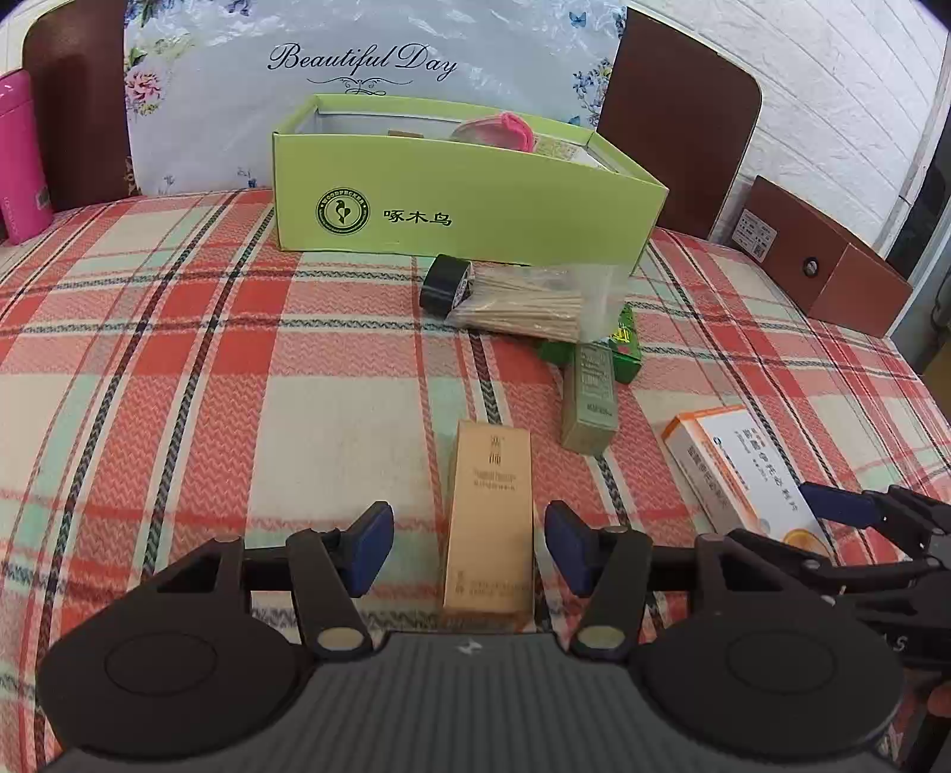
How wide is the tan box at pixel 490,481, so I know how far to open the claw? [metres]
0.030

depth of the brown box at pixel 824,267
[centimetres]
36.9

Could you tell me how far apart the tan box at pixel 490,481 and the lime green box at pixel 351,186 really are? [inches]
8.2

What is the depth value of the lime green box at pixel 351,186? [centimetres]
25.4

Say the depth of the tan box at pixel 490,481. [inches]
6.4

